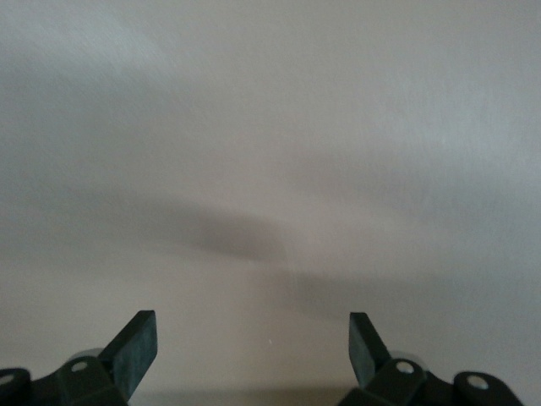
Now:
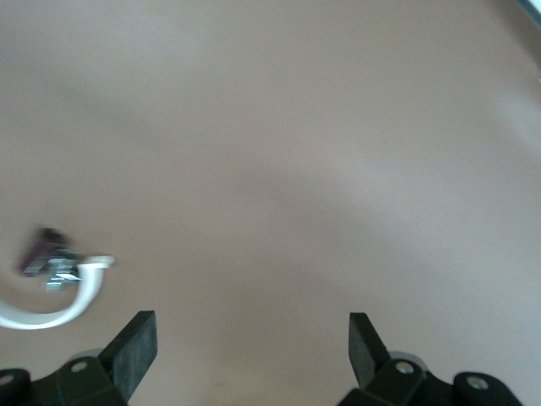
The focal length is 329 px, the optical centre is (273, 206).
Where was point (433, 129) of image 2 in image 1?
out of view
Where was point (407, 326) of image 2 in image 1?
[505, 318]
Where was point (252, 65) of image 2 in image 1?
out of view
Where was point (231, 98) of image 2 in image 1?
out of view
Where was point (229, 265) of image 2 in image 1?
[99, 287]
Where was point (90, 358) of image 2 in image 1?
on the gripper
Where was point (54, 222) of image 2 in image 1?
out of view
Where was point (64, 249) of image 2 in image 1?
out of view
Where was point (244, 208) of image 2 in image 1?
[72, 175]
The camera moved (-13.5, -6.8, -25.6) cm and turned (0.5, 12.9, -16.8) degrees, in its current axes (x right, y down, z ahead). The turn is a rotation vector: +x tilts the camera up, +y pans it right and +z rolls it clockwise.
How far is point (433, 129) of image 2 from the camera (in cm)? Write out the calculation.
Same point in image 1: out of view, so can't triangulate
Estimated depth ≈ 44.5 cm
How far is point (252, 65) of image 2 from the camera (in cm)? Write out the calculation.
Same point in image 1: out of view, so can't triangulate
Estimated depth ≈ 39.6 cm
